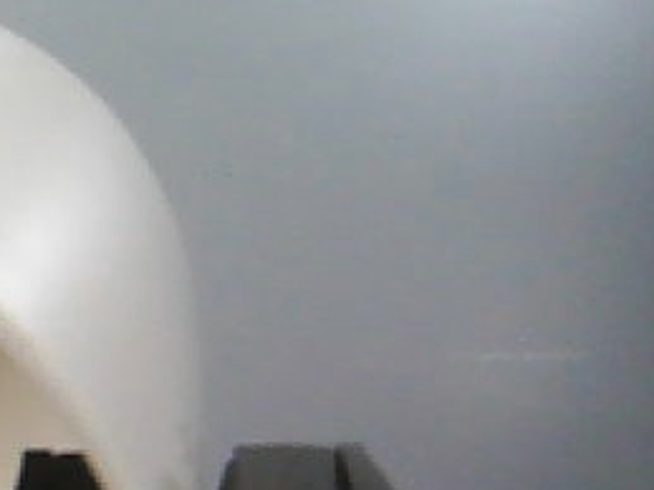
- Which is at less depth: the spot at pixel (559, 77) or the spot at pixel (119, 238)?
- The spot at pixel (119, 238)
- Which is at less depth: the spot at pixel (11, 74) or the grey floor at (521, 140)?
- The spot at pixel (11, 74)
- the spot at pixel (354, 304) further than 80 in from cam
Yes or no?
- No
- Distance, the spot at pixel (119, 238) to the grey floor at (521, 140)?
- 40.5 in
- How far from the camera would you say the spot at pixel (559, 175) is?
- 43.8 in
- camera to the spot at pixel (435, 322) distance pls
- 44.5 in
